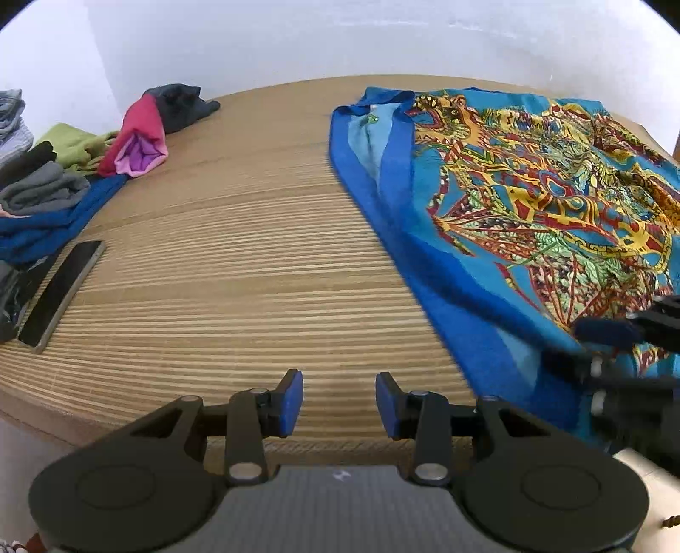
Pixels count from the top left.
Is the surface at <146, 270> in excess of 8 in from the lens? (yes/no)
Yes.

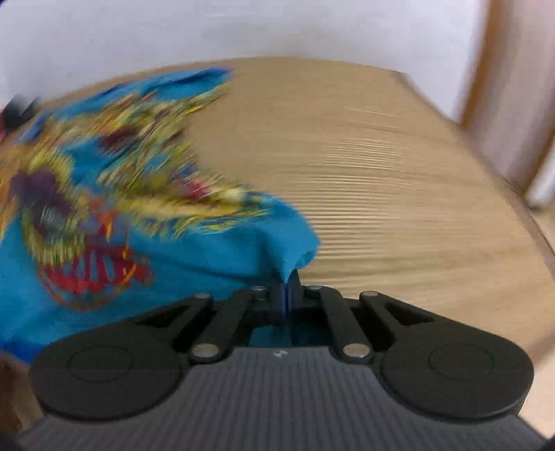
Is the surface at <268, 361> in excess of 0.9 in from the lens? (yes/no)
Yes.

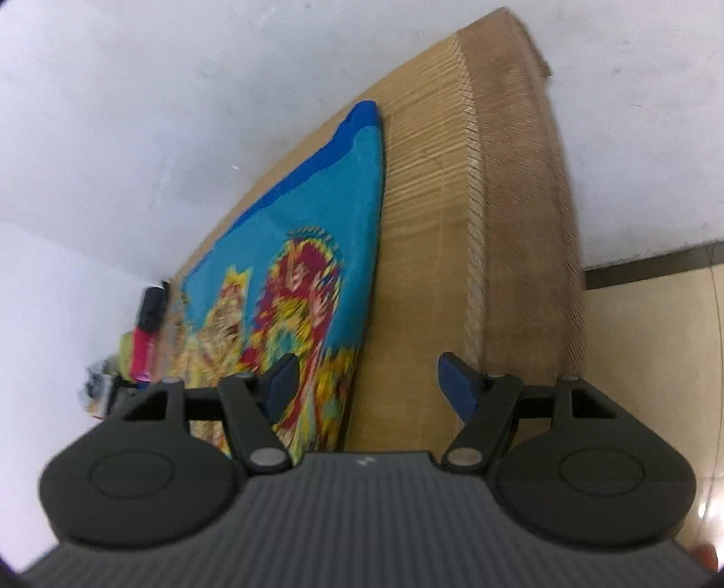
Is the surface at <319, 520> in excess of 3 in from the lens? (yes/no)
No.

